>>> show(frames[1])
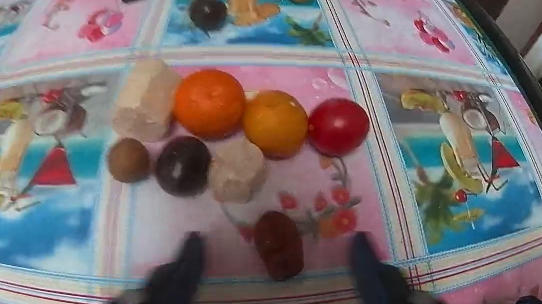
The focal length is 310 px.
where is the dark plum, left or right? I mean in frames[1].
left
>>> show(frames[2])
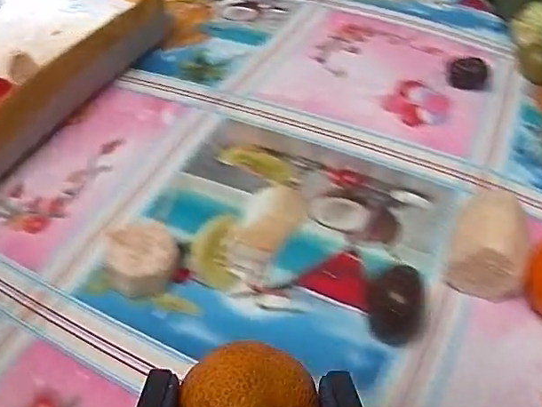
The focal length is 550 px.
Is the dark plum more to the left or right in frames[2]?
right
